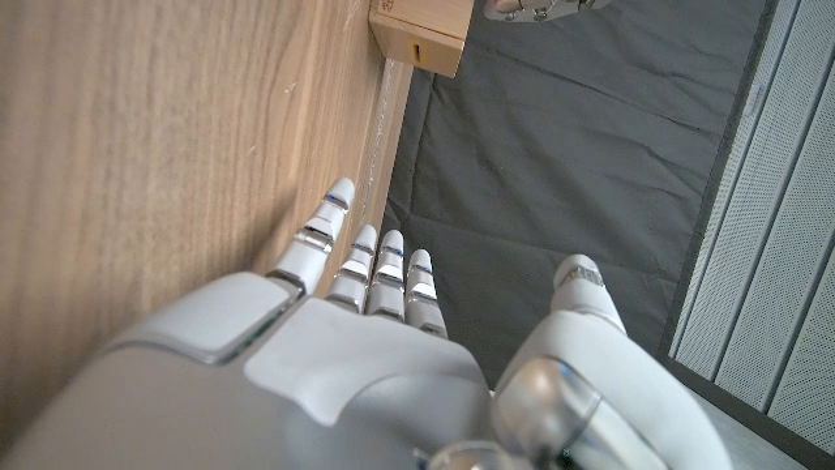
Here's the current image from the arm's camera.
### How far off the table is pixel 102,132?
0 mm

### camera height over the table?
82 mm

